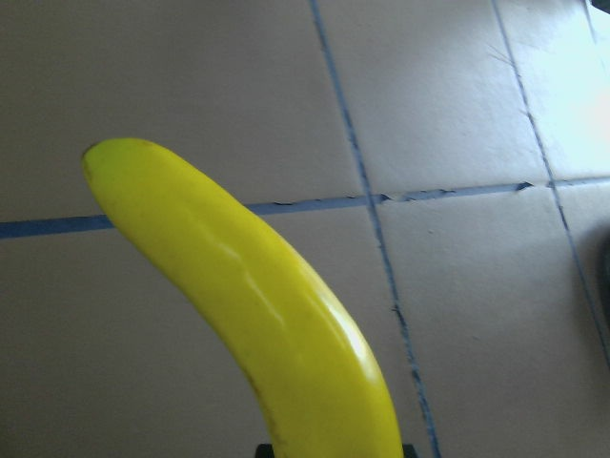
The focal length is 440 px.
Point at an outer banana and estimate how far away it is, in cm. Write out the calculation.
Location: (303, 355)
Edges: (212, 325), (304, 261)
Apparent span = √((304 - 212)² + (325 - 261)²) = 112 px
True span ≈ 3.4 cm
Depth = focal length · true span / apparent span = 440 · 3.4 / 112 = 13.4 cm
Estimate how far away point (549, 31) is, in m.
0.825
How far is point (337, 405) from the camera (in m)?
0.121
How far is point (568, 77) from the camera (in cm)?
82.2
